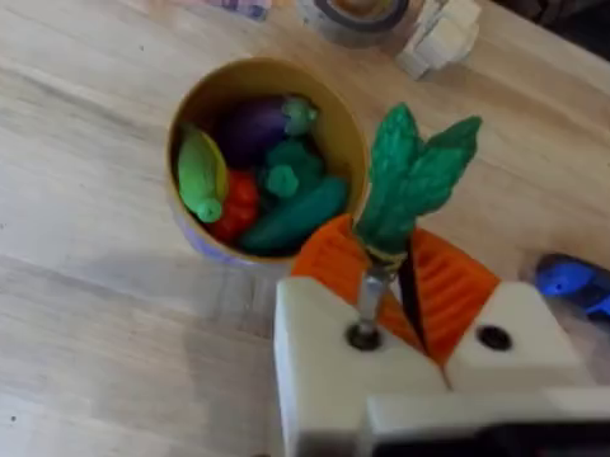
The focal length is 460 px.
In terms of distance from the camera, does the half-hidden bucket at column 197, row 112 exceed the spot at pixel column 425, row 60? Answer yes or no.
no
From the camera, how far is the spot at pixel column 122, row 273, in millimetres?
approx. 360 mm
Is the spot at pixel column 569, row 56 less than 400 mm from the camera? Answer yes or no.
no
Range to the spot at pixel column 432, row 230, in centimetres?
approx. 46.9 cm
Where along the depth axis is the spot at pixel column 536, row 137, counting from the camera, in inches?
approx. 21.5 in
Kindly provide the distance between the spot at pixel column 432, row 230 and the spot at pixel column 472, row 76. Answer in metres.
approx. 0.195 m
